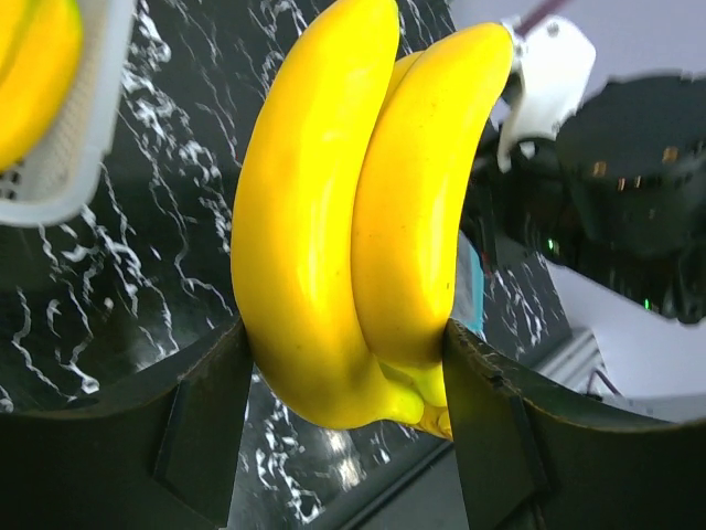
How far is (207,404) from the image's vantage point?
97mm

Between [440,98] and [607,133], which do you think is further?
[607,133]

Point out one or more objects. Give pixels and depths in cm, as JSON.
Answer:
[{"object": "bananas", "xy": [353, 210], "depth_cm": 13.3}]

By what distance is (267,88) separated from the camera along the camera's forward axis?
508mm

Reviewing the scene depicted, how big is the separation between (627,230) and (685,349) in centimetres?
72.9

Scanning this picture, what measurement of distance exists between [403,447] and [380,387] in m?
0.397

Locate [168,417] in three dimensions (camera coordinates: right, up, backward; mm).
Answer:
(-34, -27, -77)

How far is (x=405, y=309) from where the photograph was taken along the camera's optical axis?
13.1 cm

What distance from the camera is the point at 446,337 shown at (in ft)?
0.450

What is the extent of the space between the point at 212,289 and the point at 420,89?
329 millimetres

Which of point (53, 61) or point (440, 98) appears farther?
point (53, 61)

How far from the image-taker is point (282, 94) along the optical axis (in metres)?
0.125

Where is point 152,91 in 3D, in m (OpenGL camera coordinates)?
(-0.201, 0.177, -0.424)

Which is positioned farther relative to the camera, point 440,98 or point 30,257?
point 30,257

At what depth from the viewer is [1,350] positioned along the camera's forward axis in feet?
1.019

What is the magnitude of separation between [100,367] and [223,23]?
39.6 cm

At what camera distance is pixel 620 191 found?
0.159 meters

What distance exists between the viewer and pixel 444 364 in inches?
5.52
